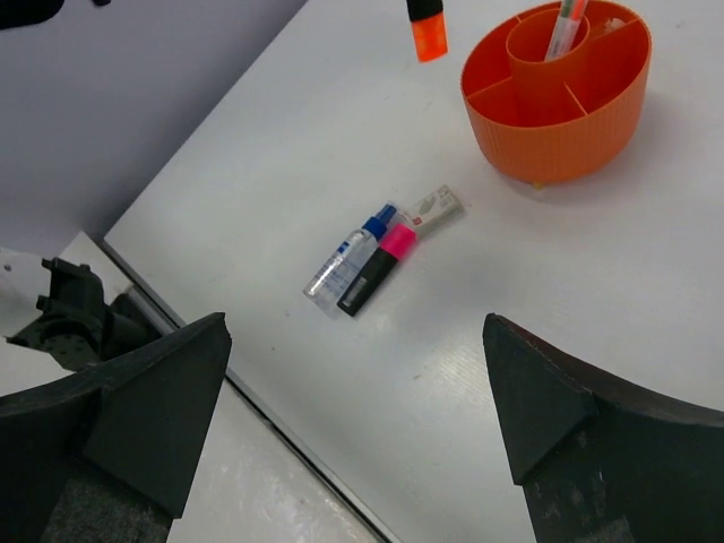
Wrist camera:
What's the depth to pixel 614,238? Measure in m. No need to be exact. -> 0.38 m, roughly.
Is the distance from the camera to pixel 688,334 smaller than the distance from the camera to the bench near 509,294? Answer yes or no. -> yes
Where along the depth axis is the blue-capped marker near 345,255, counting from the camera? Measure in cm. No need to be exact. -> Roughly 45 cm from the viewpoint.
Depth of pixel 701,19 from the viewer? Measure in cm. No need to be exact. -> Approximately 44 cm.
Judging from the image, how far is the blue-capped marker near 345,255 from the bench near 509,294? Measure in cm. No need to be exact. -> That's roughly 16 cm.
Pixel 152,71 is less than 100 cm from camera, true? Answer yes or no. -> yes
